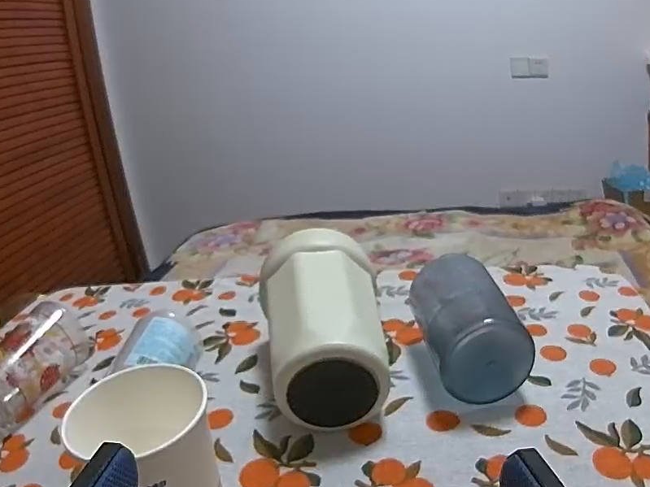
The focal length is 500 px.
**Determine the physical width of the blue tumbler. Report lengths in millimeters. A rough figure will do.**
58 millimetres

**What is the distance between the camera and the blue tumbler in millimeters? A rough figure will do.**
284 millimetres

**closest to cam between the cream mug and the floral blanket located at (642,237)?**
the cream mug

